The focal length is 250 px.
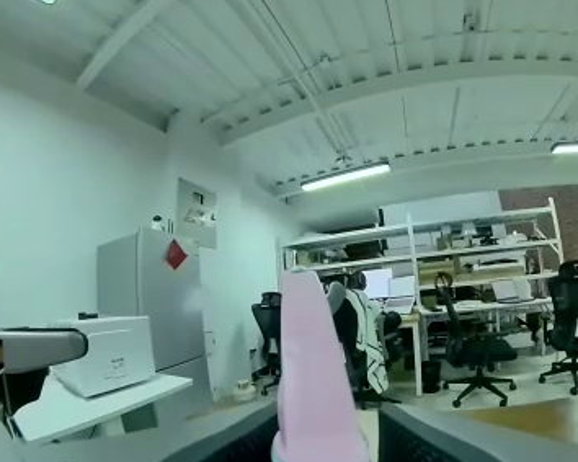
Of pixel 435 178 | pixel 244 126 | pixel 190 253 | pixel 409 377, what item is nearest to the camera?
pixel 190 253

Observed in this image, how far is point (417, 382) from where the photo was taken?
1622 mm

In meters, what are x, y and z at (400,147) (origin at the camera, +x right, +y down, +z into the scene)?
(1.382, -1.117, 2.947)

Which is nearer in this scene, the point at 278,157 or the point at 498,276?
the point at 498,276

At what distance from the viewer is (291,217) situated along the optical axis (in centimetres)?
429.1

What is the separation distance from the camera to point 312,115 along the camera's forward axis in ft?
7.346

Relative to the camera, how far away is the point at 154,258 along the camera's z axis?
4.703 feet

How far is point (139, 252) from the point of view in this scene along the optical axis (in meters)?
1.362

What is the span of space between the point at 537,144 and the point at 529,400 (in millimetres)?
3174

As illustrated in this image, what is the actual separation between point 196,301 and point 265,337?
102.6cm

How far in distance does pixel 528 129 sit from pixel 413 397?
3.347 m

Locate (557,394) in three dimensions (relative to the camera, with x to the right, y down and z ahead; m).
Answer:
(1.968, 1.146, 0.888)

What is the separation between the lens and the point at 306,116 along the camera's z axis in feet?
7.456

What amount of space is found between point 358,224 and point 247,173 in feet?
7.531

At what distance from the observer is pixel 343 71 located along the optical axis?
6.380 ft

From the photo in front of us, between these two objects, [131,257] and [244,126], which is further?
[244,126]

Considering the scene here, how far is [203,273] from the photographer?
2.205 meters

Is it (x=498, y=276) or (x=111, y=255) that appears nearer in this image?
(x=111, y=255)

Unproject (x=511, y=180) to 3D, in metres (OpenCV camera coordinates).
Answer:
(3.112, -0.891, 2.694)

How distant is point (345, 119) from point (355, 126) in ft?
0.557

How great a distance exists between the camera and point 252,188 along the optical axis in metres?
3.400

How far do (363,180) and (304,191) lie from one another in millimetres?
992

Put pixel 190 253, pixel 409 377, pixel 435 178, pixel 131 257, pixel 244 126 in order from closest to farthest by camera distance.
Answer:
pixel 131 257 → pixel 190 253 → pixel 409 377 → pixel 244 126 → pixel 435 178
